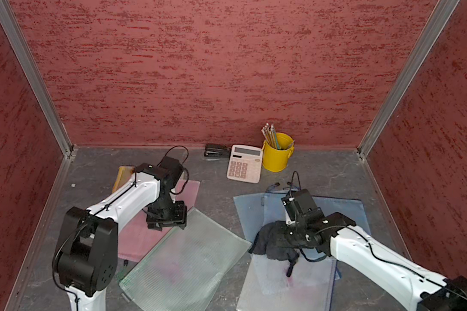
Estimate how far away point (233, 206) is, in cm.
105.9
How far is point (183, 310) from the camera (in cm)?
84.1
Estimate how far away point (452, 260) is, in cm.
83.5
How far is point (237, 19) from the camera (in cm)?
86.8
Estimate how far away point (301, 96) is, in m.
1.073
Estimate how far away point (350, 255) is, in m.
0.561
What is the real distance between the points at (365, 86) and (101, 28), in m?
0.862
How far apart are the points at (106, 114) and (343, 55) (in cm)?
81.9
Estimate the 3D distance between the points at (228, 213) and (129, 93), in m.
0.532
